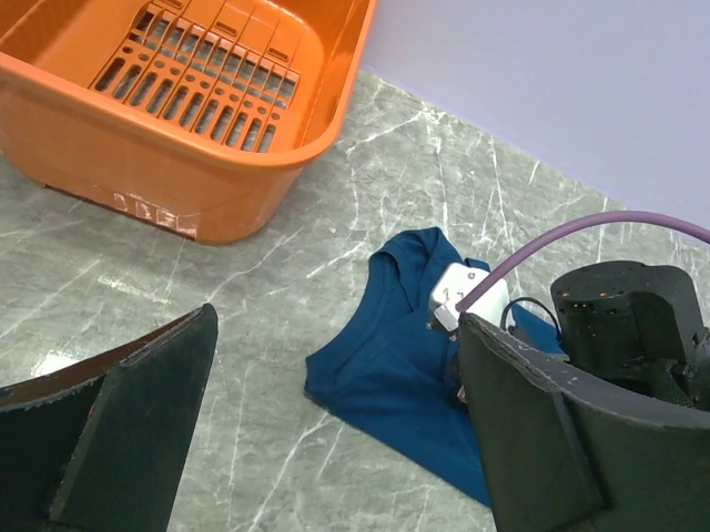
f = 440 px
With columns numbered from the left edge, is the column shift that would bring the orange basket seen at column 179, row 113 to the centre negative or positive?
positive

Pulling the orange basket seen at column 179, row 113 to centre it in the picture: is the leading edge its left or right side?
right

